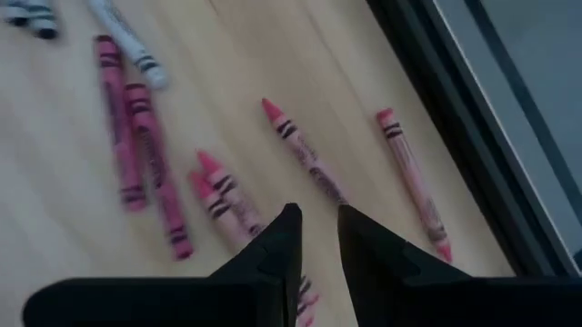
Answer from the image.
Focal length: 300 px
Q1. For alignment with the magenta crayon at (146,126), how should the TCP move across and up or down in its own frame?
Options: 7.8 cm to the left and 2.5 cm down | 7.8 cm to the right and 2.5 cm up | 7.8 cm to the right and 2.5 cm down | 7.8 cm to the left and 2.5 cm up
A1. 7.8 cm to the left and 2.5 cm up

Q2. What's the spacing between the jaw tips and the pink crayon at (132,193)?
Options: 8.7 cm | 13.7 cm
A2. 8.7 cm

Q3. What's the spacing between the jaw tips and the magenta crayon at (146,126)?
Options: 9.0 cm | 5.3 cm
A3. 9.0 cm

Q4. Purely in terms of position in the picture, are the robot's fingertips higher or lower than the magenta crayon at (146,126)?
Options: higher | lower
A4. lower

